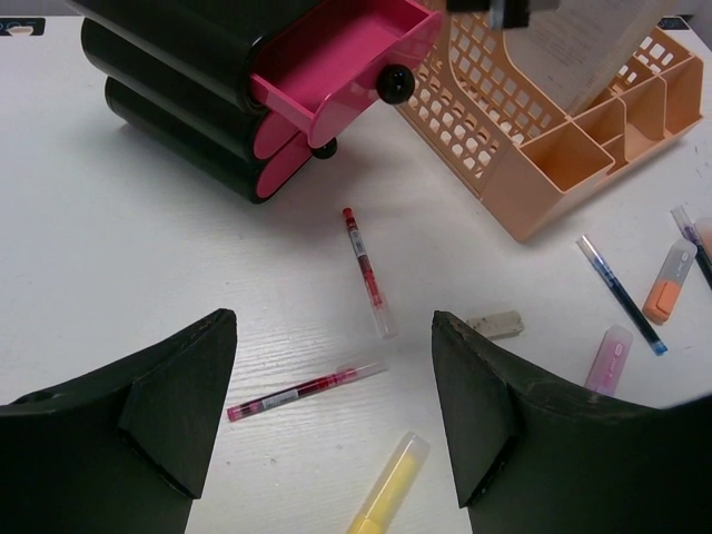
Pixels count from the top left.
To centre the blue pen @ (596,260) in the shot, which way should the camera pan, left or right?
Right

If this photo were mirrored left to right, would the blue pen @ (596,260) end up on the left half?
Yes

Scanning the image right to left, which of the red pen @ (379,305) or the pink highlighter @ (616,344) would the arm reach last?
The red pen

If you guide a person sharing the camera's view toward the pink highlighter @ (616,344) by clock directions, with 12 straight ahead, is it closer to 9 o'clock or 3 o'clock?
3 o'clock

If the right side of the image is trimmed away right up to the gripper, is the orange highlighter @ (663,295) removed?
Yes

